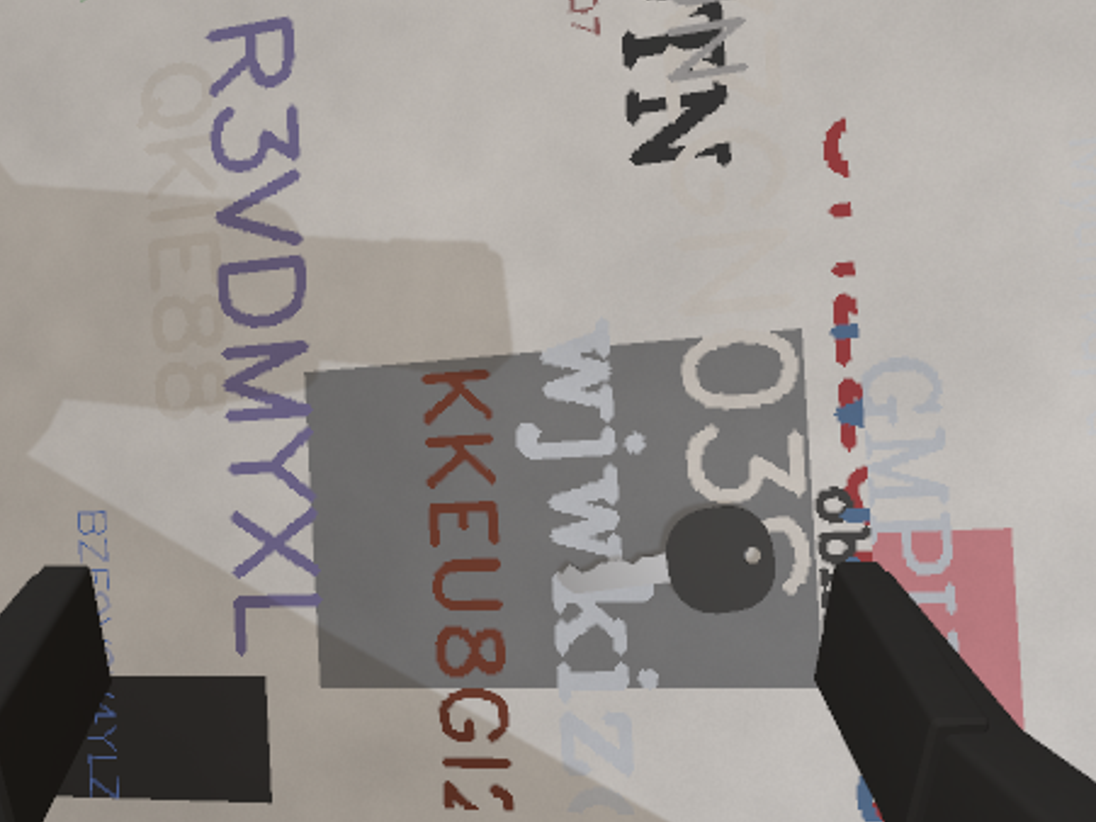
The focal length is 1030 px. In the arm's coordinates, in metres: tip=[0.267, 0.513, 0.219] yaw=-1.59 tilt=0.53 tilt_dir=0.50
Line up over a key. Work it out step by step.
Key: at (696, 562)
Going straight down, the gripper lands at: (626, 541)
Gap right in the picture: about 0.017 m
Gap up in the picture: about -0.005 m
Picture right, in the arm's axes = (cos(yaw), sin(yaw)) = (cos(-1.59), sin(-1.59)) = (-0.019, -1.000)
Picture up, in the arm's axes = (-sin(yaw), cos(yaw)) = (1.000, -0.019)
Move = gap right * picture right + gap up * picture up = 0.017 * (-0.019, -1.000) + (-0.005) * (1.000, -0.019) = (-0.005, -0.017) m
Target = tip + move = (0.267, 0.513) + (-0.005, -0.017) = (0.262, 0.496) m
Distance to move = sqrt((-0.005)^2 + (-0.017)^2) = 0.018 m
Lined up to begin with (within 0.02 m)? 0.018 < 0.02, so yes
